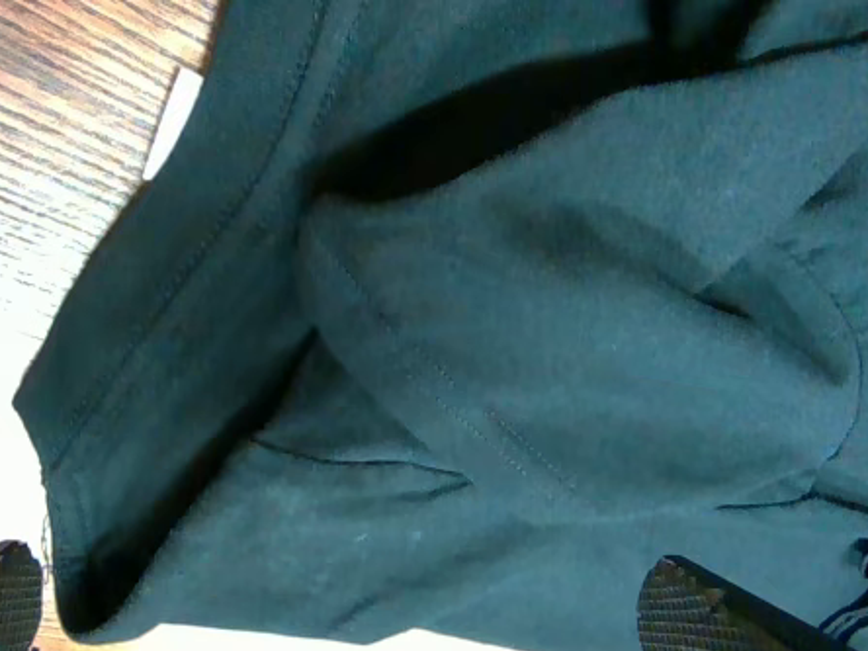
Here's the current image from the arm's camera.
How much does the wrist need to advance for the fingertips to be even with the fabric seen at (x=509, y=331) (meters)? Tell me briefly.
Close to 0.073 meters.
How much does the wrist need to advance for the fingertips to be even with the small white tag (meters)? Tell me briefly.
Close to 0.076 meters.
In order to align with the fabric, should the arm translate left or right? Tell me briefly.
right
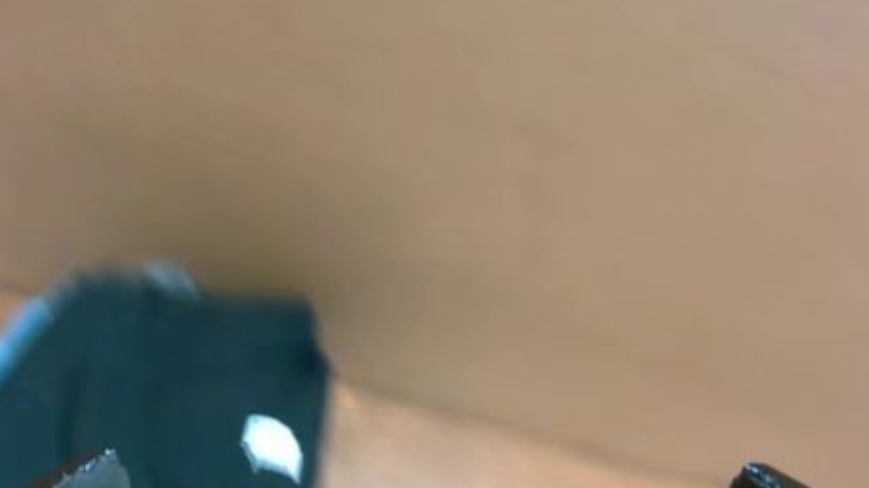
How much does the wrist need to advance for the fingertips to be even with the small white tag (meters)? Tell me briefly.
Close to 0.267 meters.
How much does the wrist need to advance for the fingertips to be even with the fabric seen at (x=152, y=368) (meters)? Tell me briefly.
Close to 0.300 meters.
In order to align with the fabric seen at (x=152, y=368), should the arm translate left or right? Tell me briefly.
left
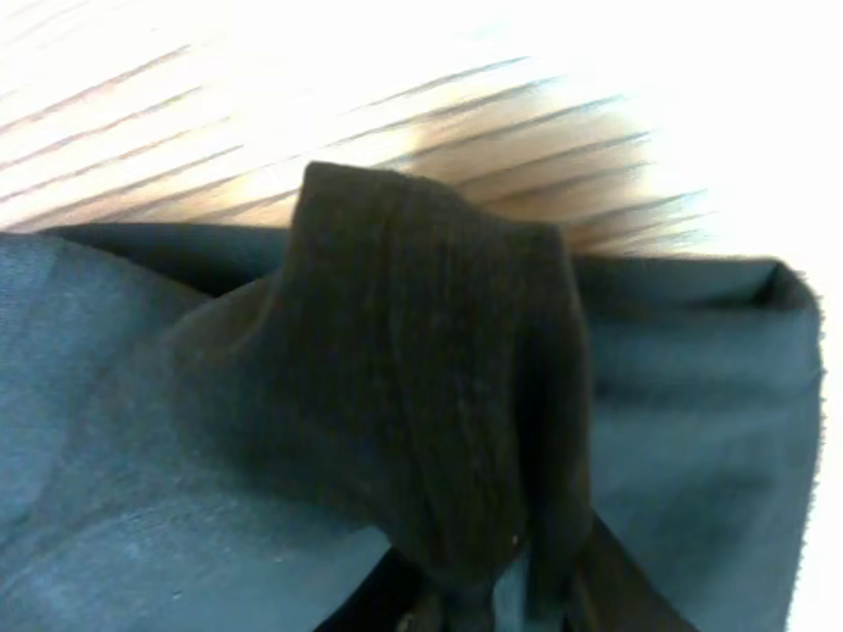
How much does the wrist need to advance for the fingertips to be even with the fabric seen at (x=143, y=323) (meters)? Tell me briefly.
Close to 0.049 meters.
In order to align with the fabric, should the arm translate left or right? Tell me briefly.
left
